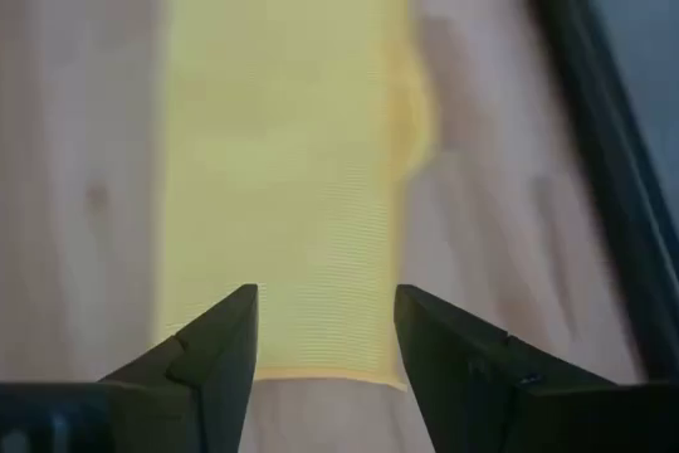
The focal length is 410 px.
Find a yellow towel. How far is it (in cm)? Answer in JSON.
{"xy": [296, 117], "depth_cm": 22.7}
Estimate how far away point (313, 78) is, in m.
0.234
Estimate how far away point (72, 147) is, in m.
0.196
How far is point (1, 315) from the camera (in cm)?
17.6
